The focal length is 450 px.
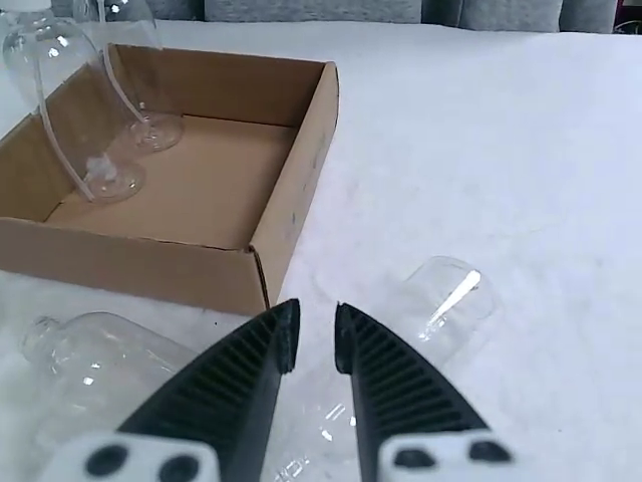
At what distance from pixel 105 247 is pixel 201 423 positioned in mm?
145

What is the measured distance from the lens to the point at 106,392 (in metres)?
0.202

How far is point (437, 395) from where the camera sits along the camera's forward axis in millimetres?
94

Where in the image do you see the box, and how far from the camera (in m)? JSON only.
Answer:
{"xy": [171, 267], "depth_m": 0.205}

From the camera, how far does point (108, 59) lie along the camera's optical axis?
290 mm

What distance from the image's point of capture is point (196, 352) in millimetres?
215

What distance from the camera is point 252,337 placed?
114 mm

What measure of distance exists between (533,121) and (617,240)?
0.113 meters

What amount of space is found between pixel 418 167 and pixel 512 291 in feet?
0.342

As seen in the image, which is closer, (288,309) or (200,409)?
(200,409)

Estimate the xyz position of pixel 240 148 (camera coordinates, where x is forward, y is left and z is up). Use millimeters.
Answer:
(309, 62, 64)

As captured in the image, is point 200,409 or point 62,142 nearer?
point 200,409

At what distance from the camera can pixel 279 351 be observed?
0.119 meters

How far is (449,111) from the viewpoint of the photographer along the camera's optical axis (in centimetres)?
33.6

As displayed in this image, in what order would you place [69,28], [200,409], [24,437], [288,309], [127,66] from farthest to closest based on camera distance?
[127,66] → [69,28] → [24,437] → [288,309] → [200,409]

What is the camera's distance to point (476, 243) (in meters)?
0.256

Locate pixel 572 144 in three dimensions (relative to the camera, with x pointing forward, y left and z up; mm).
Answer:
(310, -165, 66)

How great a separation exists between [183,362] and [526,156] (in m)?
0.247
